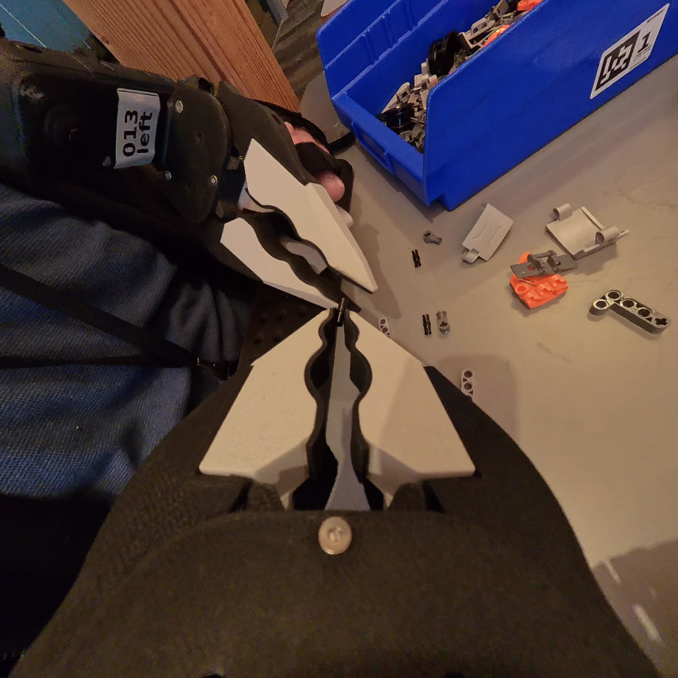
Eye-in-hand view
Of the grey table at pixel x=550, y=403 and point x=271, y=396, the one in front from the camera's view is point x=271, y=396.
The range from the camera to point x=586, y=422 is 15.4 cm.
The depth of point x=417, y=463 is 6.5 cm.
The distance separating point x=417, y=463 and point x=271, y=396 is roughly 4.3 cm.
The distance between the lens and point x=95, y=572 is 4.8 cm.
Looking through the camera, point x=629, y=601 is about 12.4 cm away.
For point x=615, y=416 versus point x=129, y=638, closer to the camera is point x=129, y=638.
